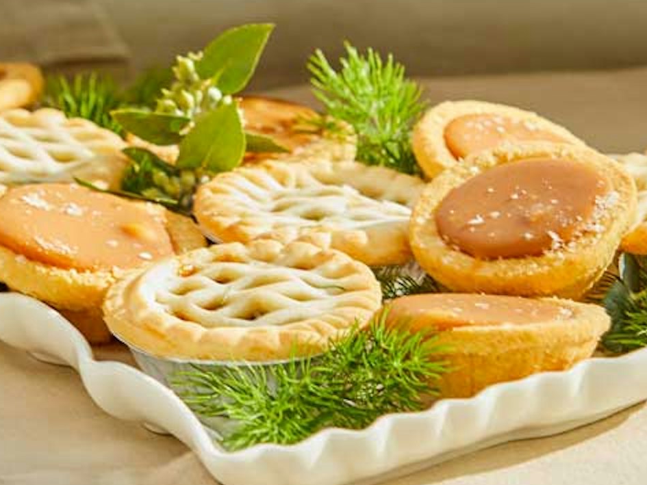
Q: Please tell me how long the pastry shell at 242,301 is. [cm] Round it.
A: End to end, the pastry shell at 242,301 spans about 6 cm.
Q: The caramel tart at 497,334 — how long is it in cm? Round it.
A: The maximum extent of the caramel tart at 497,334 is roughly 5 cm.
